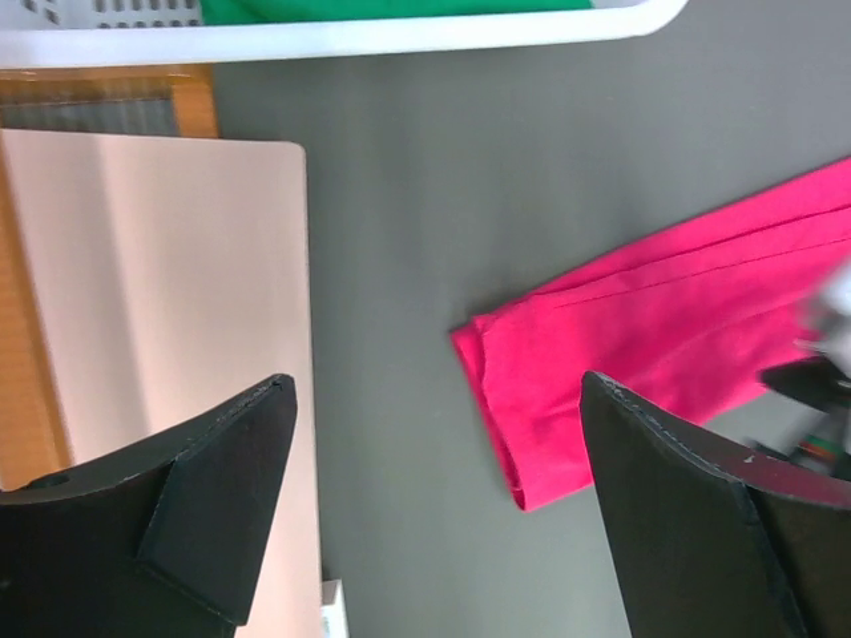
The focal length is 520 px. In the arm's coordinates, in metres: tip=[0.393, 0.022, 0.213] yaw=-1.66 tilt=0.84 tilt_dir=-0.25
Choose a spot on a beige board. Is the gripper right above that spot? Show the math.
Beige board: pixel (166, 245)
Going straight down, the gripper lands at: (386, 337)
Offset right in the picture: about -0.120 m
Offset up in the picture: about 0.054 m
Picture right, in the arm's axes = (cos(yaw), sin(yaw)) = (cos(-1.66), sin(-1.66)) = (-0.089, -0.996)
Picture up, in the arm's axes = (-sin(yaw), cos(yaw)) = (0.996, -0.089)
Move = offset right * picture right + offset up * picture up = -0.120 * (-0.089, -0.996) + 0.054 * (0.996, -0.089) = (0.064, 0.115) m
New position = tip + move = (0.393, 0.022) + (0.064, 0.115) = (0.457, 0.137) m
Length of the move = sqrt(0.064^2 + 0.115^2) = 0.132 m
Lined up (within 0.02 m)? 0.132 >= 0.02, so no
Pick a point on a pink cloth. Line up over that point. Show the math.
Pink cloth: pixel (689, 309)
Going straight down, the gripper lands at: (386, 337)
Offset right in the picture: about 0.213 m
Offset up in the picture: about 0.017 m
Picture right, in the arm's axes = (cos(yaw), sin(yaw)) = (cos(-1.66), sin(-1.66)) = (-0.089, -0.996)
Picture up, in the arm's axes = (-sin(yaw), cos(yaw)) = (0.996, -0.089)
Move = offset right * picture right + offset up * picture up = 0.213 * (-0.089, -0.996) + 0.017 * (0.996, -0.089) = (-0.002, -0.214) m
New position = tip + move = (0.393, 0.022) + (-0.002, -0.214) = (0.391, -0.192) m
Length of the move = sqrt((-0.002)^2 + (-0.214)^2) = 0.214 m
Lined up before the move (within 0.02 m)? 0.214 >= 0.02, so no
